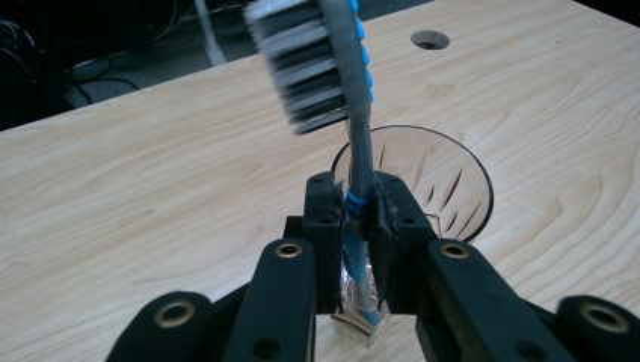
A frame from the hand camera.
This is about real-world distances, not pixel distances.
I'd like to know the distance between the spot at x=206, y=273 and the spot at x=417, y=44.
=> About 0.373 m.
Which is nearer to us in this shot, the spot at x=201, y=49 or the spot at x=281, y=281?
=> The spot at x=281, y=281.
depth check: the spot at x=206, y=273 vs the spot at x=417, y=44, which is farther
=> The spot at x=417, y=44.
